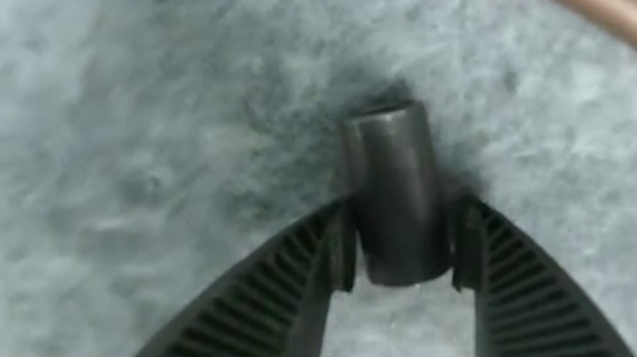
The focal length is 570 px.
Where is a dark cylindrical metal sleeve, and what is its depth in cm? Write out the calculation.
Location: (397, 203)
Edge pixels: (381, 109), (411, 284)
Size in pixels = sqrt((411 - 381)**2 + (284 - 109)**2) = 178 px
Actual size ~ 3.4 cm
Depth = focal length * actual size / size in pixels = 570 * 3.4 / 178 = 10.9 cm
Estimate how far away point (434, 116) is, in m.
0.11
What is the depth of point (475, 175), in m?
0.11
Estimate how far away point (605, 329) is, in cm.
8.6
